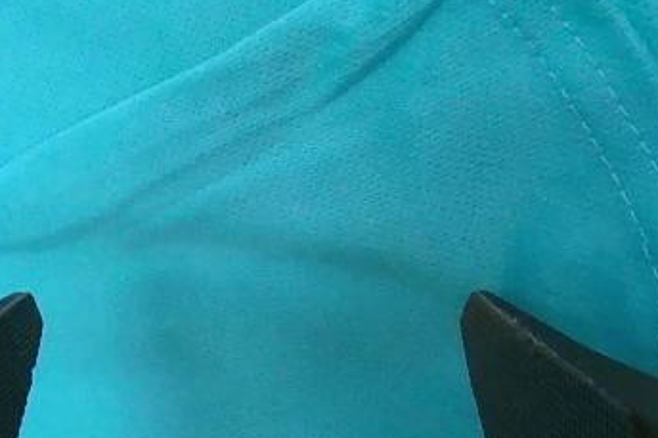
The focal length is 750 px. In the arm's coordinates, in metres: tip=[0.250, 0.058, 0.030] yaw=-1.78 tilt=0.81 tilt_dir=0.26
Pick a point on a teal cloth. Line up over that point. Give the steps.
Teal cloth: at (253, 52)
Where the gripper would land: (290, 284)
Error right in the picture ≈ -0.009 m
Error up in the picture ≈ 0.050 m
Picture right, in the arm's axes = (cos(yaw), sin(yaw)) = (cos(-1.78), sin(-1.78)) = (-0.208, -0.978)
Picture up, in the arm's axes = (-sin(yaw), cos(yaw)) = (0.978, -0.208)
Move = error right × picture right + error up × picture up = -0.009 × (-0.208, -0.978) + 0.050 × (0.978, -0.208) = (0.051, -0.002) m
New position = tip + move = (0.250, 0.058) + (0.051, -0.002) = (0.301, 0.056) m
Distance to move = √(0.051² + (-0.002)²) = 0.051 m
Lined up already (within 0.02 m)? 0.051 ≥ 0.02, so no
